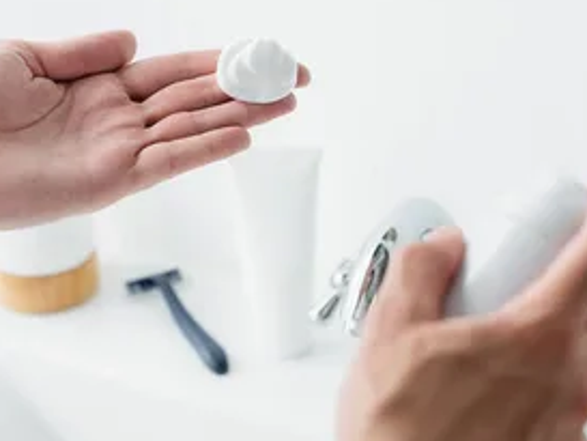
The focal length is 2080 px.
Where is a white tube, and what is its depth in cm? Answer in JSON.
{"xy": [278, 244], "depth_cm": 136.2}
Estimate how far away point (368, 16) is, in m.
1.33
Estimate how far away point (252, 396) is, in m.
1.35
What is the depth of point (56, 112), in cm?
123.9
